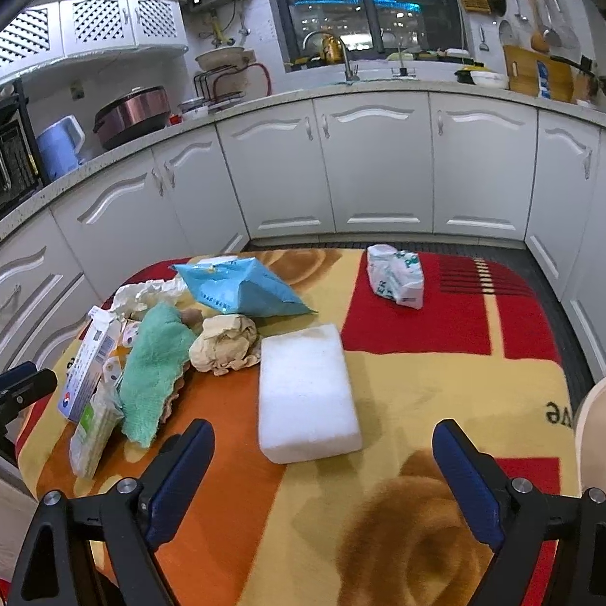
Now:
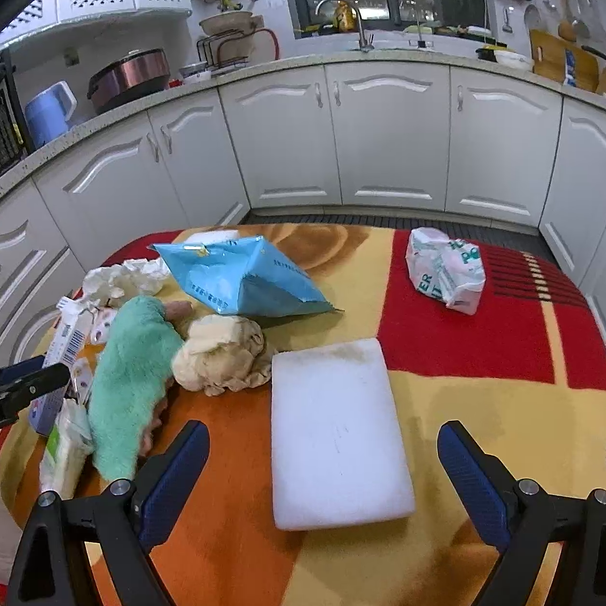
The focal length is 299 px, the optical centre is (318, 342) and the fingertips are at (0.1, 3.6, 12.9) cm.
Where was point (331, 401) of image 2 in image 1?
[300, 365]
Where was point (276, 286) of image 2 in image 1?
[264, 290]
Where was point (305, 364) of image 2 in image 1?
[283, 343]
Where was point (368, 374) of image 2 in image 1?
[328, 347]
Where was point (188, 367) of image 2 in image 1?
[201, 352]
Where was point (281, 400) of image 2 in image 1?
[266, 369]
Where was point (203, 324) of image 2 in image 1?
[213, 319]
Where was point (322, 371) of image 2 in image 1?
[295, 346]
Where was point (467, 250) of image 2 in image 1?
[408, 257]
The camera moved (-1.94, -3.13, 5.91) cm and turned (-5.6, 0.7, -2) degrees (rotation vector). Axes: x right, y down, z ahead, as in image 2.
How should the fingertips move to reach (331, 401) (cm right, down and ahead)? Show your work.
In image 1: (300, 365)
Lens distortion: small
Without the rotation = (300, 365) rotated by (5.6, -0.7, 2) degrees = (296, 335)
Parallax in y = 335 - 401 = -66 px
Pixels from centre = 335 - 342 = -7 px
Depth = (focal length × move down - pixels from centre × move ahead) / parallax = (299 × (-3.13) - (-7) × 5.91) / (-66) = (-935.87 - (-41.37)) / (-66) = -894.5 / (-66) = 13.6 cm
Right of the camera = (x - centre x) × depth / focal length = (331 - 318) × 13.6 / 299 = 0.6 cm
Down from the camera = (y - centre y) × depth / focal length = (401 - 342) × 13.6 / 299 = 2.7 cm
Offset = (right, down, depth) - fingertips = (0.6, 2.7, 13.6) - (0.1, 3.6, 12.9) = (0.5, -0.9, 0.7) cm
Is that point where the fingertips would close? maybe
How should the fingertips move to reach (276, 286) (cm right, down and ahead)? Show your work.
In image 1: (264, 290)
Lens distortion: small
Without the rotation = (264, 290) rotated by (5.6, -0.7, 2) degrees = (261, 257)
Parallax in y = 257 - 286 = -29 px
Pixels from centre = 257 - 342 = -85 px
Depth = (focal length × move down - pixels from centre × move ahead) / parallax = (299 × (-3.13) - (-85) × 5.91) / (-29) = (-935.87 - (-502.35)) / (-29) = -433.52 / (-29) = 14.9 cm
Right of the camera = (x - centre x) × depth / focal length = (276 - 318) × 14.9 / 299 = -2.1 cm
Down from the camera = (y - centre y) × depth / focal length = (286 - 342) × 14.9 / 299 = -2.8 cm
Offset = (right, down, depth) - fingertips = (-2.1, -2.8, 14.9) - (0.1, 3.6, 12.9) = (-2.2, -6.4, 2.0) cm
Is that point where the fingertips would close? no
